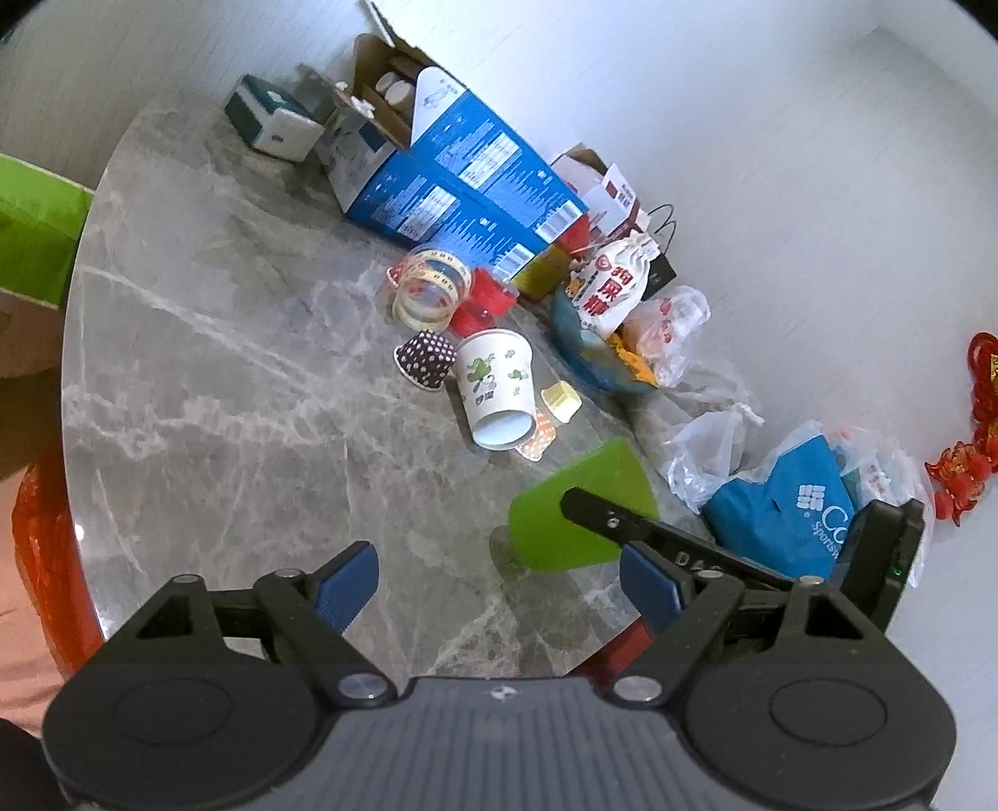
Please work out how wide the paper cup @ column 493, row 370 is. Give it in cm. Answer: That'd be about 5.9 centimetres.
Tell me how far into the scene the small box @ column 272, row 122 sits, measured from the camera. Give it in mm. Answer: I'd estimate 404 millimetres.
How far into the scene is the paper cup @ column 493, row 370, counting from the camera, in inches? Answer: Its depth is about 14.3 inches.
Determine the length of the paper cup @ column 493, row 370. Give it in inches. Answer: I'd put the paper cup @ column 493, row 370 at 3.9 inches.
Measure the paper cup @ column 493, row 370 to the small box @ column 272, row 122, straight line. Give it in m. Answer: I'd say 0.419 metres.
